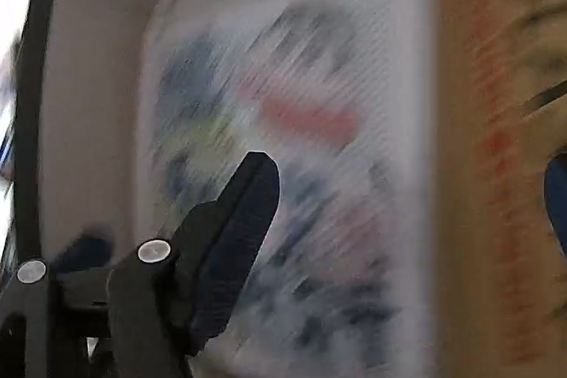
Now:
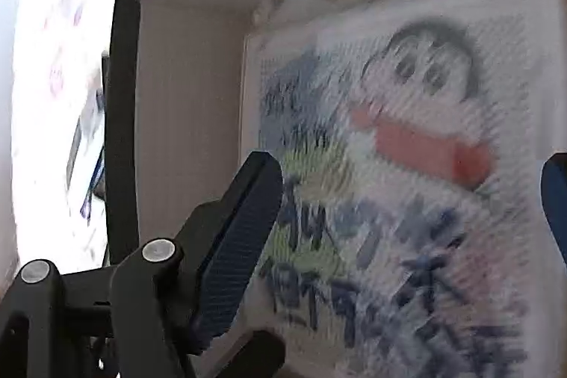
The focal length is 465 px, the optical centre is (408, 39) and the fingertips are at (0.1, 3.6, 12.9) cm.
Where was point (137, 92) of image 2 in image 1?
[46, 74]
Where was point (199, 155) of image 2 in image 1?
[97, 135]
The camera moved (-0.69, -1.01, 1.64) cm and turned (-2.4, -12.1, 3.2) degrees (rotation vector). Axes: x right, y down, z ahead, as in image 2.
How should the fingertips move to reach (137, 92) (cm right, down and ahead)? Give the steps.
Same point in image 1: (46, 74)
Lens distortion: too large to triangulate
Depth ≈ 22.3 cm
Right of the camera ≈ -14.9 cm
Down from the camera ≈ 2.9 cm
Offset = (right, down, depth) - fingertips = (-14.9, 2.9, 22.3) - (0.1, 3.6, 12.9) = (-15.0, -0.7, 9.4) cm
Between the fingers? no
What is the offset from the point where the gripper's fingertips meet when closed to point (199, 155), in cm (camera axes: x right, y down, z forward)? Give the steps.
Same point in image 1: (97, 135)
Lens distortion: too large to triangulate
Depth ≈ 24.2 cm
Right of the camera ≈ -12.1 cm
Down from the camera ≈ 6.7 cm
Offset = (right, down, depth) - fingertips = (-12.1, 6.7, 24.2) - (0.1, 3.6, 12.9) = (-12.2, 3.1, 11.3) cm
Between the fingers? no
